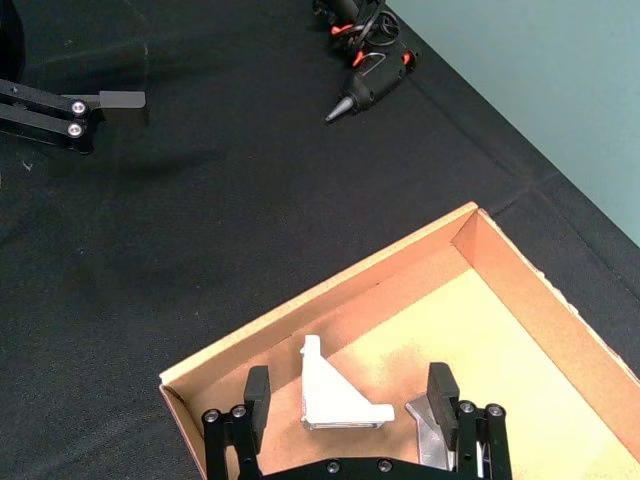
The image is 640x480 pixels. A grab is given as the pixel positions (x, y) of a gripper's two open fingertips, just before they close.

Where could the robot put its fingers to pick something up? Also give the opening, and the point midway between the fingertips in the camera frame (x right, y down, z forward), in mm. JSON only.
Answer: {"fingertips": [[331, 456], [335, 352]], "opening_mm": 50, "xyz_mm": [7, 83, 202]}

